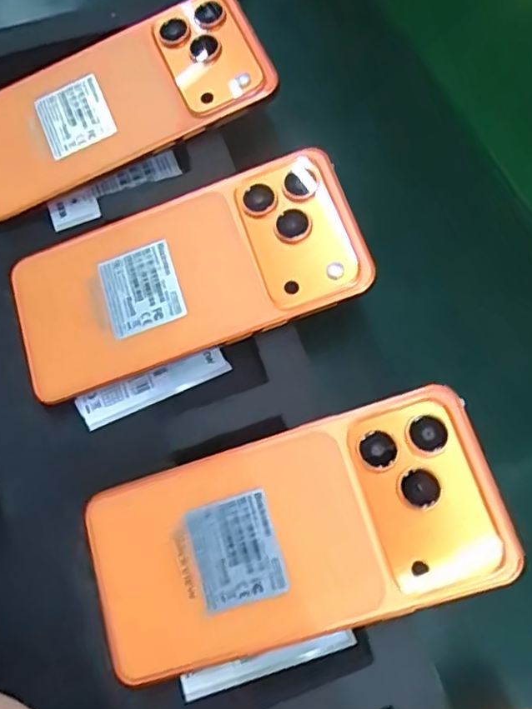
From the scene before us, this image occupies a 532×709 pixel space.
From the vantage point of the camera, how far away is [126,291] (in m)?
0.283

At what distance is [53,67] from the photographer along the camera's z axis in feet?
1.016

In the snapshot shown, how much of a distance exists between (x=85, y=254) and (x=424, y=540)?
197mm

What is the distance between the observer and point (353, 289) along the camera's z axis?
0.267 meters

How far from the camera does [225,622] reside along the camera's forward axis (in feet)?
0.820

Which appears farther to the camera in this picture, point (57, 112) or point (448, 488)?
point (57, 112)

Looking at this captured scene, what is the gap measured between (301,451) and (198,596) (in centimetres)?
7.1

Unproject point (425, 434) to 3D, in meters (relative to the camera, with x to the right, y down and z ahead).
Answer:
(0.063, 0.031, 0.247)

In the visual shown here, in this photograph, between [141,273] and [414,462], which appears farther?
[141,273]

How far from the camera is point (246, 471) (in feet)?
0.852

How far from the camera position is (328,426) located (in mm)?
257

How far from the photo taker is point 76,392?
0.278m

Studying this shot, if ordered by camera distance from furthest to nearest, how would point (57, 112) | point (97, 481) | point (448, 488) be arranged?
point (57, 112) > point (97, 481) > point (448, 488)

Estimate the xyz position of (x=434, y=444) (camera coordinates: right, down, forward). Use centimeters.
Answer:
(6.6, 3.5, 24.6)

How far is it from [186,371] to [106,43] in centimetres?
18.1

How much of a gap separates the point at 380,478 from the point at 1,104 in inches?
10.56

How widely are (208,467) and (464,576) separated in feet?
0.350

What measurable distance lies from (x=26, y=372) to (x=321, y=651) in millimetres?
179

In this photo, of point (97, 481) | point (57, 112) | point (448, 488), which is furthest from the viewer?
point (57, 112)

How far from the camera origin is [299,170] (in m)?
0.277

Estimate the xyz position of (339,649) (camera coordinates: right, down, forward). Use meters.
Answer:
(0.030, 0.122, 0.266)

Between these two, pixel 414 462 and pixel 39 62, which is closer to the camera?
pixel 414 462

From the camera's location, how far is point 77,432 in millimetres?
287
